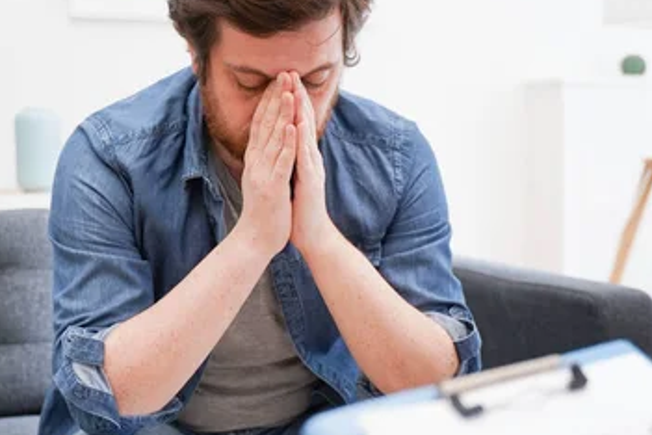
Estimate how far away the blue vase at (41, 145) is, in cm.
257.0
